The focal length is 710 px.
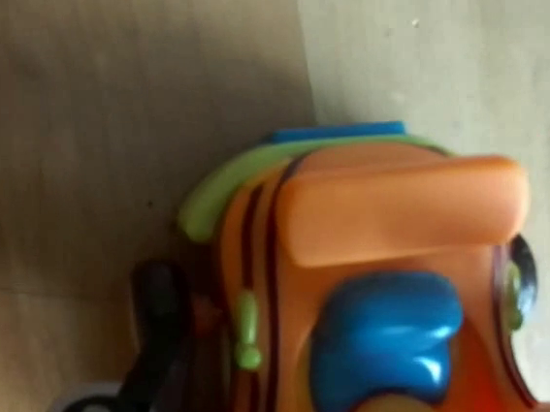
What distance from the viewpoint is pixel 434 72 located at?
0.193 m

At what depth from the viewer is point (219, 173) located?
0.155 m

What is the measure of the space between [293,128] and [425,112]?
37 mm

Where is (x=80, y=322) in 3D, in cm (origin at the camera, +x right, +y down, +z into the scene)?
(-4.8, 2.9, 17.3)

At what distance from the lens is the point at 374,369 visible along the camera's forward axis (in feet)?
0.444

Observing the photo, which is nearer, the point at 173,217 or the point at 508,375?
the point at 508,375

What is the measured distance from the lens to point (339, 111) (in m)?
0.187

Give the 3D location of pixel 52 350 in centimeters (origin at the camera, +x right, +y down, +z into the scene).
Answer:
(-5.5, 3.6, 17.1)

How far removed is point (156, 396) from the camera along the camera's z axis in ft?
0.392

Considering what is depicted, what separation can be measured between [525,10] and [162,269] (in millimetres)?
122

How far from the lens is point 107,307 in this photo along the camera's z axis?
0.174 meters

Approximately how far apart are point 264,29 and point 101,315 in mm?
83

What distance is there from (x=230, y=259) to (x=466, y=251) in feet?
0.151

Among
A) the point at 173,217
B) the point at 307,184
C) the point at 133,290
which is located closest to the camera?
the point at 307,184

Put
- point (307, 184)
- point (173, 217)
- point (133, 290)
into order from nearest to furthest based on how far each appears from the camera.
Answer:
1. point (307, 184)
2. point (133, 290)
3. point (173, 217)

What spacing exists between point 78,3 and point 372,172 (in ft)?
0.293

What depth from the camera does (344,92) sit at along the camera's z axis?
0.188 m

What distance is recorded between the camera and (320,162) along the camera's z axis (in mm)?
133

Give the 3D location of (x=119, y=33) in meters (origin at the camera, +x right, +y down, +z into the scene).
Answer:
(-0.038, -0.042, 0.175)

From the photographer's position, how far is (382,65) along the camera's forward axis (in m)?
0.190

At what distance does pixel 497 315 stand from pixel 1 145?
11.8 cm

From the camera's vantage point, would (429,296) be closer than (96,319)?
Yes
